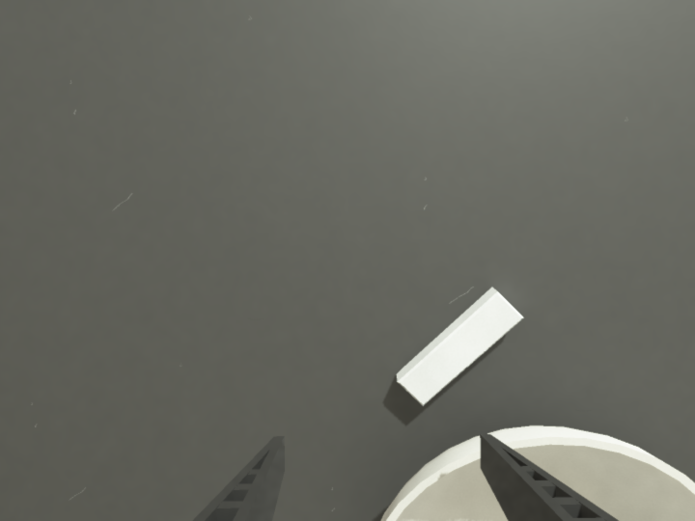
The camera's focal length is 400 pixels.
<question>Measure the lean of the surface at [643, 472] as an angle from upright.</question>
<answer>39°</answer>
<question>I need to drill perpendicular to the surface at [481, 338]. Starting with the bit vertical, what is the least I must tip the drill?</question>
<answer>0°</answer>
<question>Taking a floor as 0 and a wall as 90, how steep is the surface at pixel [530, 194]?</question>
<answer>0°</answer>
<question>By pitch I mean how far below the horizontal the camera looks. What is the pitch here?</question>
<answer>79°</answer>
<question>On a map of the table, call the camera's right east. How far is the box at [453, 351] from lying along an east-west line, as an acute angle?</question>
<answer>46°</answer>
